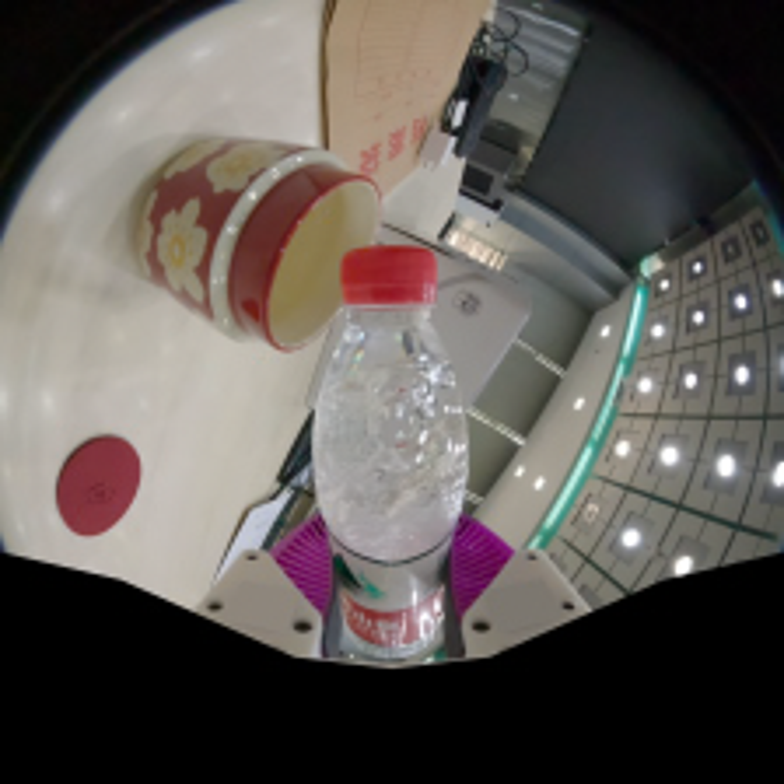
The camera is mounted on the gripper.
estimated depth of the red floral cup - 77 millimetres
